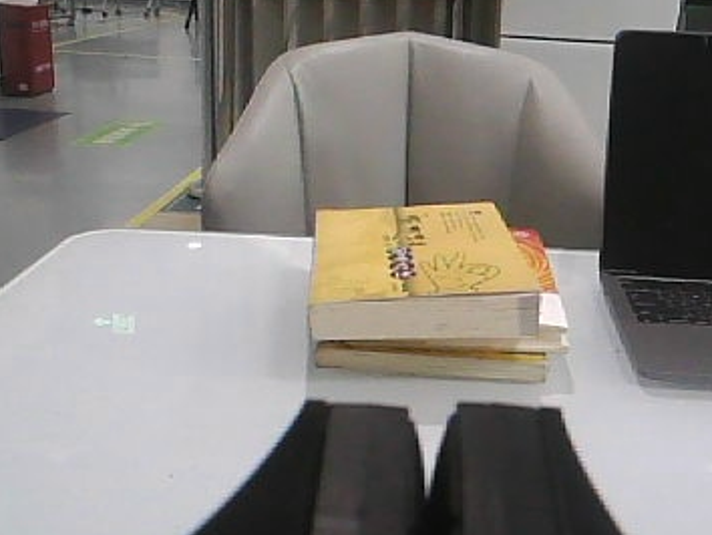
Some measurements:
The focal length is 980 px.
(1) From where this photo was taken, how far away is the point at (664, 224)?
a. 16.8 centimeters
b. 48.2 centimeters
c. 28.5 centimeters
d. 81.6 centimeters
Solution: d. 81.6 centimeters
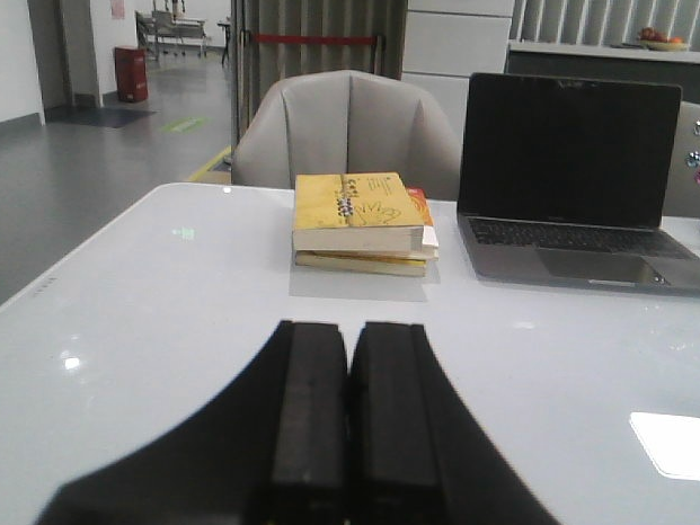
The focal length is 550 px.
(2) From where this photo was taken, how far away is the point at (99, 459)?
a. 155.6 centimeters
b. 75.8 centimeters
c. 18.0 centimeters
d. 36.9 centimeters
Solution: d. 36.9 centimeters
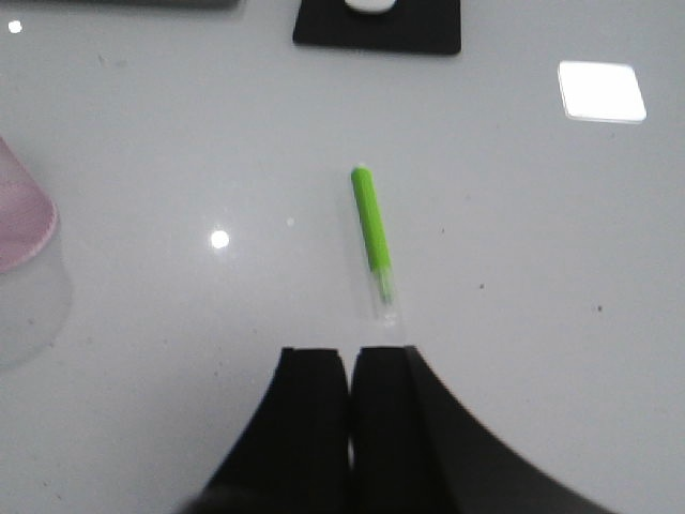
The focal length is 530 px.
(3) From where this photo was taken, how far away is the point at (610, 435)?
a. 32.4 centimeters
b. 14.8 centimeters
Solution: a. 32.4 centimeters
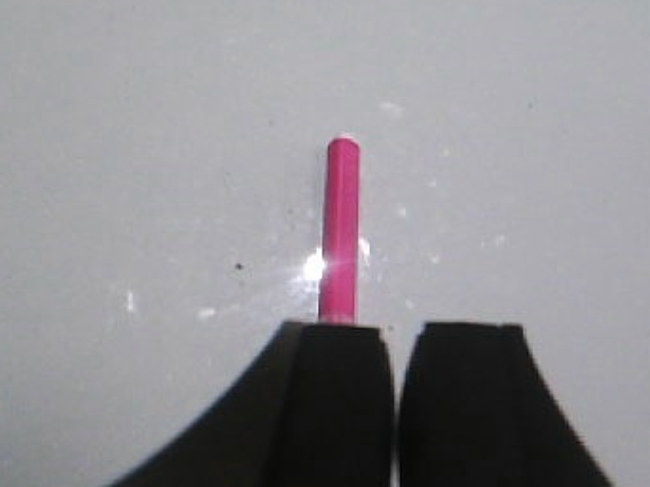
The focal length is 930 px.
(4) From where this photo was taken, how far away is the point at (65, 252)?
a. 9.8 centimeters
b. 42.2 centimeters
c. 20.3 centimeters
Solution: b. 42.2 centimeters
